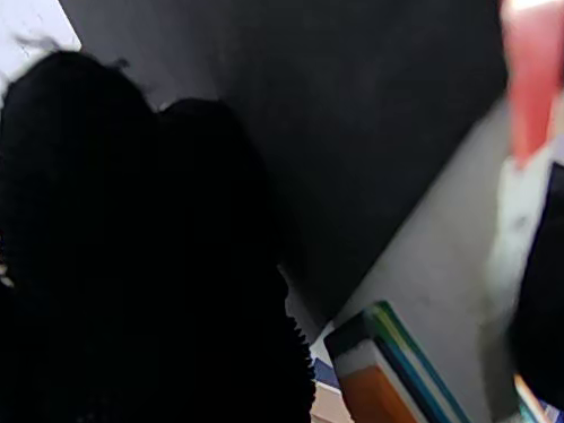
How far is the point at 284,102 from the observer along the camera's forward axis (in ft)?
0.297

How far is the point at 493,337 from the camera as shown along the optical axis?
7.9 cm

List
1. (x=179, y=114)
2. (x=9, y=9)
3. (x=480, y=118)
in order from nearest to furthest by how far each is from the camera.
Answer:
1. (x=480, y=118)
2. (x=179, y=114)
3. (x=9, y=9)

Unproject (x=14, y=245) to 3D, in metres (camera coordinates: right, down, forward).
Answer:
(-0.038, 0.005, 0.086)

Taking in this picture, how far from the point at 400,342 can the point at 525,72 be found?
0.134ft

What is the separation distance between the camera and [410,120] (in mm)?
72

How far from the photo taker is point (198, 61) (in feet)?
0.359

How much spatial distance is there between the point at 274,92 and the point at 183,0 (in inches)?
1.11

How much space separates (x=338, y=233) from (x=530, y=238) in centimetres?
2.7

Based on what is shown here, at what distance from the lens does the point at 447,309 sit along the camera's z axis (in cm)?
8.0

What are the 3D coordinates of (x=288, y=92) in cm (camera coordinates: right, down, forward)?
(0.1, -1.6, 8.9)

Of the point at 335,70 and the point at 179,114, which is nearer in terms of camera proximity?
the point at 335,70

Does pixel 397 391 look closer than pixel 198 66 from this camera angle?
Yes

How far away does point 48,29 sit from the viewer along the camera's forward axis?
420 millimetres

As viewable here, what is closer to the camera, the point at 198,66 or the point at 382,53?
the point at 382,53

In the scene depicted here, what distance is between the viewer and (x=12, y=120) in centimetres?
9.2

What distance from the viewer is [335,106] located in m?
0.082

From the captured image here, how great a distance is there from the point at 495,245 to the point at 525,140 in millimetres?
13

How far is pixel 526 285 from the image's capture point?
0.251 ft

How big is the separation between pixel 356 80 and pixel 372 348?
0.039 meters

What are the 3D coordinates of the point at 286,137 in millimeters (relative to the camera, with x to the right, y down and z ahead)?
(1, -11, 93)

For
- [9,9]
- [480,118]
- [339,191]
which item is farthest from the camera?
[9,9]
